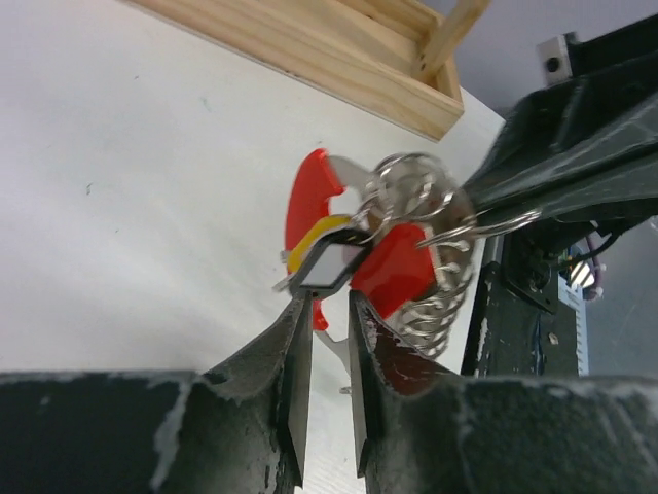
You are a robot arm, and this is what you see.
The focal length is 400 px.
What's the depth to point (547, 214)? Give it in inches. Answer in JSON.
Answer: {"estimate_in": 4.7}
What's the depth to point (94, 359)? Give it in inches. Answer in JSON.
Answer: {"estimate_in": 8.5}
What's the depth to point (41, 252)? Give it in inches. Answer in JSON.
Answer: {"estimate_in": 9.2}
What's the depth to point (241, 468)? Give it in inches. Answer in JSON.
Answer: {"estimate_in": 1.9}
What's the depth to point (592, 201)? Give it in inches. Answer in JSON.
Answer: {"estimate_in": 4.7}
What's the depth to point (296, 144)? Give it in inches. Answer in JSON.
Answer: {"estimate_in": 15.0}
